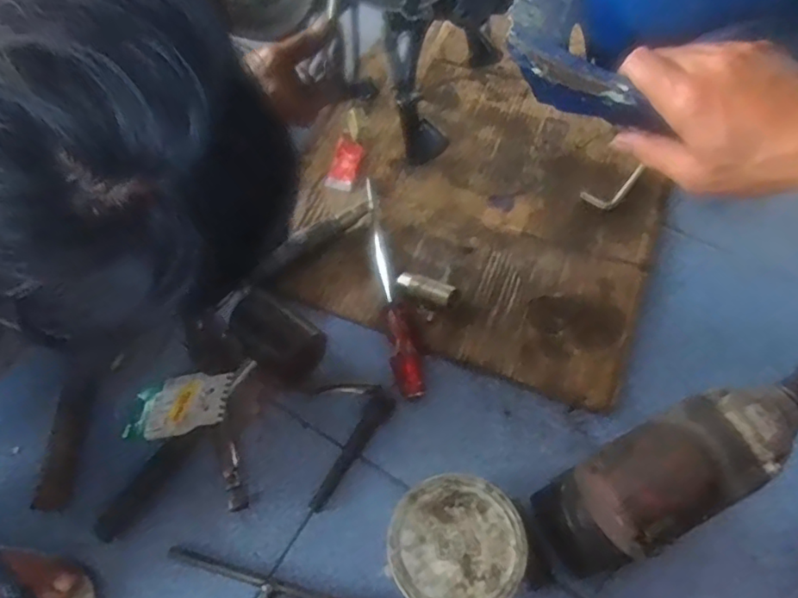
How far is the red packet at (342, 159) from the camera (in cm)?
73.0
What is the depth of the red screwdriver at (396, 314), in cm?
63.8
